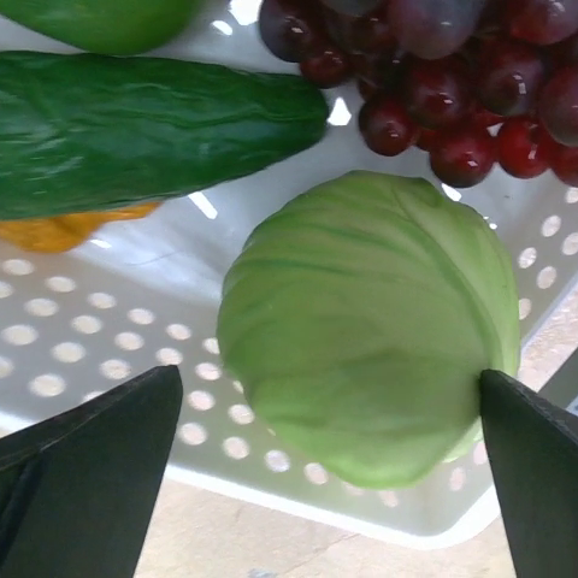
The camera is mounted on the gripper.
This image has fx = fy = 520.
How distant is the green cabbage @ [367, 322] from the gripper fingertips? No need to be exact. About 3 cm.
